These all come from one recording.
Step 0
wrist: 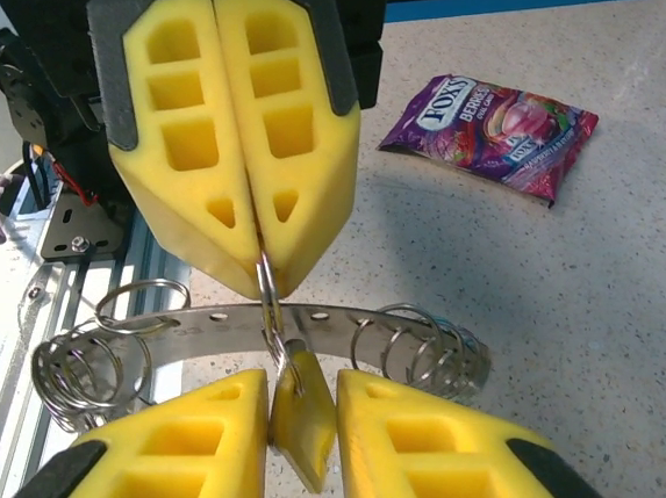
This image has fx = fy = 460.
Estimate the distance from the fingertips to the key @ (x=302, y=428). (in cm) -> The gap is 0.8 cm.
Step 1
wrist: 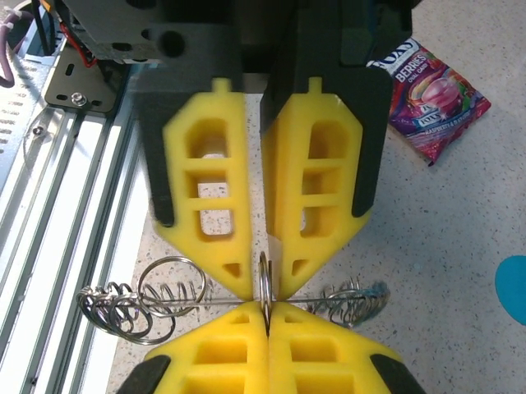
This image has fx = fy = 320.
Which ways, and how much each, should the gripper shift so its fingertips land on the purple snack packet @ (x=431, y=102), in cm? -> 18.8 cm to the right, 1.2 cm up and 30.8 cm forward.
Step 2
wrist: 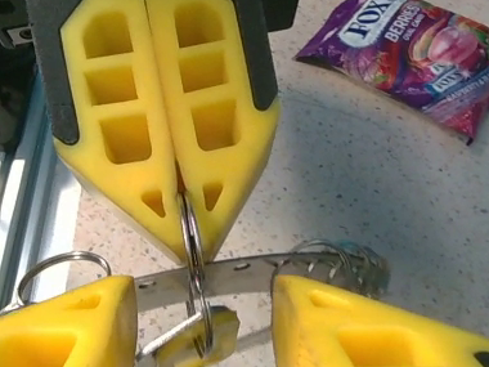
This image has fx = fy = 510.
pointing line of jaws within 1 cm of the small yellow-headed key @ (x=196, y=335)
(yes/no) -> no
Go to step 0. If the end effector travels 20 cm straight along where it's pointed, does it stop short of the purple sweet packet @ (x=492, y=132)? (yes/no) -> yes
